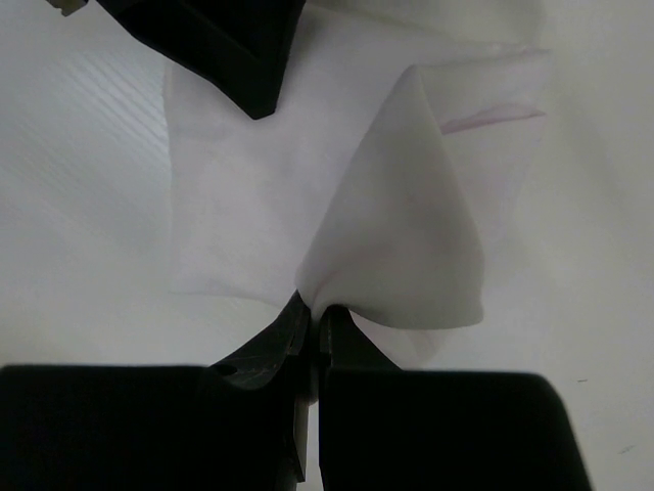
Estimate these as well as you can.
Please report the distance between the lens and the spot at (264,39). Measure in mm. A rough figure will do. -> 149 mm
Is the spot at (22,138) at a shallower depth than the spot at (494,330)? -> Yes
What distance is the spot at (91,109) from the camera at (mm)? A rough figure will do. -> 197 mm
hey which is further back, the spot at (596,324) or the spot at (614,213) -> The spot at (596,324)
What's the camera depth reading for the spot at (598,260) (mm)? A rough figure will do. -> 254 mm
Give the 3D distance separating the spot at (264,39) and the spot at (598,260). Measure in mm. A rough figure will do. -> 237 mm
